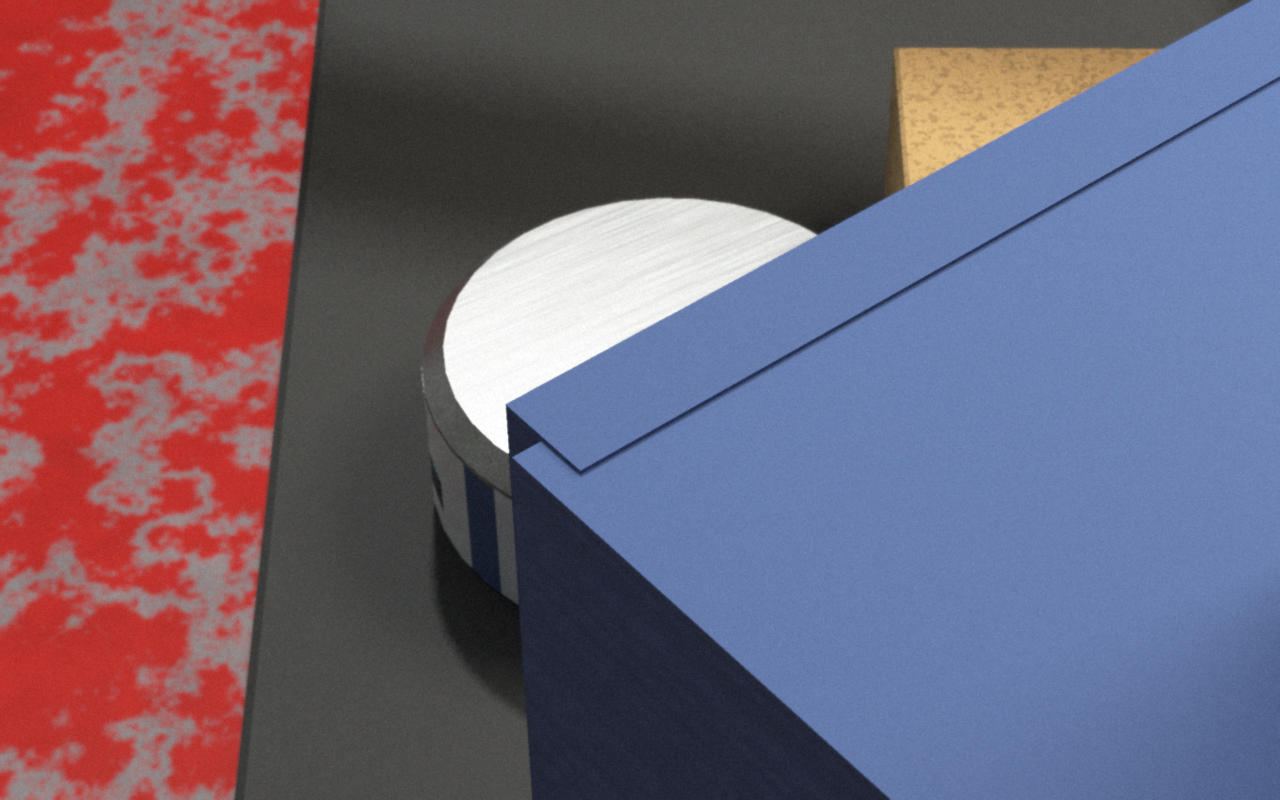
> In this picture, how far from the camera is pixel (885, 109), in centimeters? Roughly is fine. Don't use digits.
fifty-four centimetres
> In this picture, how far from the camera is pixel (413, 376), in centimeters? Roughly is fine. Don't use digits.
forty-eight centimetres
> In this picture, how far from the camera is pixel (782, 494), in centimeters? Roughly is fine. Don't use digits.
twenty-three centimetres
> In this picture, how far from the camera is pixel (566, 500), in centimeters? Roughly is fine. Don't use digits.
twenty-three centimetres
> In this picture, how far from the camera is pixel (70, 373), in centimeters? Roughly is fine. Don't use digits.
one hundred eighty-one centimetres
